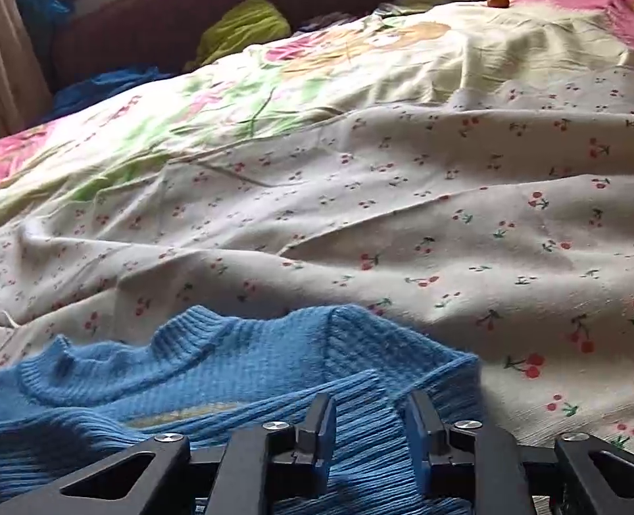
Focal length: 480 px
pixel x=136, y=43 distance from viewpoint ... 192 cm
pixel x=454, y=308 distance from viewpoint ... 23 cm
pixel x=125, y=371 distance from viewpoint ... 26 cm
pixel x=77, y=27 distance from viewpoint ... 190 cm
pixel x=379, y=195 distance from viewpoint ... 36 cm
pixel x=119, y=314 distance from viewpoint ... 32 cm
